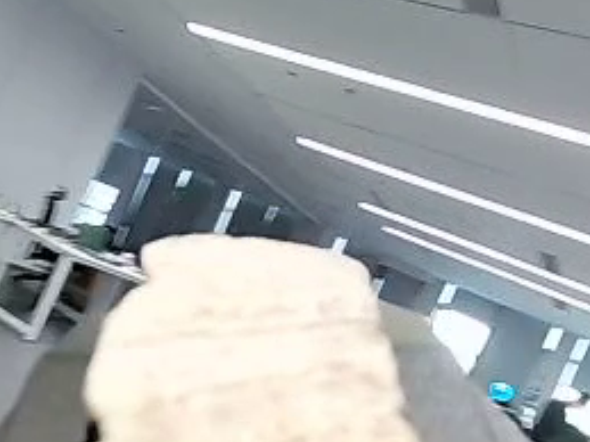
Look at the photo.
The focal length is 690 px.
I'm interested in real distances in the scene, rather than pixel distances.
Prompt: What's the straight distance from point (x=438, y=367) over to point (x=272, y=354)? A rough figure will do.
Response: 0.02 meters.

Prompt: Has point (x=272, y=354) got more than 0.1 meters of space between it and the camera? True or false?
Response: False.

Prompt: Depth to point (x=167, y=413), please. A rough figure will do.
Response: 0.06 meters.

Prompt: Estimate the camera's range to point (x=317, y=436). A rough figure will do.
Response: 0.06 meters.

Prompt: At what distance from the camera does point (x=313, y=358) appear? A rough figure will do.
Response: 0.07 meters.

